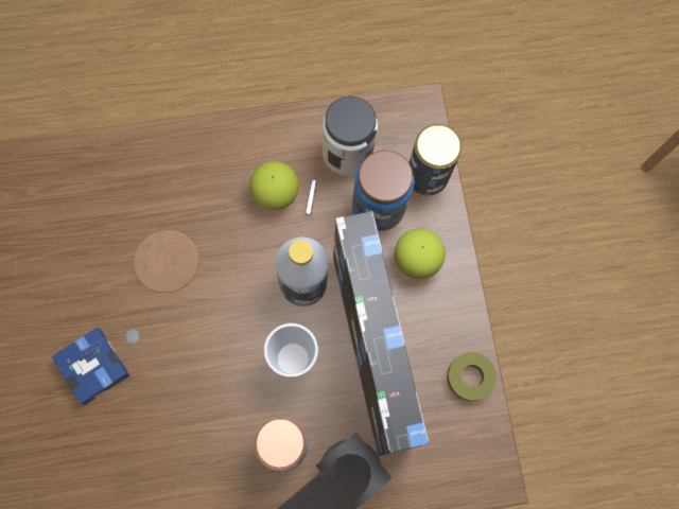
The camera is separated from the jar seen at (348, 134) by 1134 mm.
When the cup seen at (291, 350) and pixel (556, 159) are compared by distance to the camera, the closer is the cup seen at (291, 350).
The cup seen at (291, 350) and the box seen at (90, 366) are 281 mm apart.
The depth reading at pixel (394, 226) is 1220 mm.
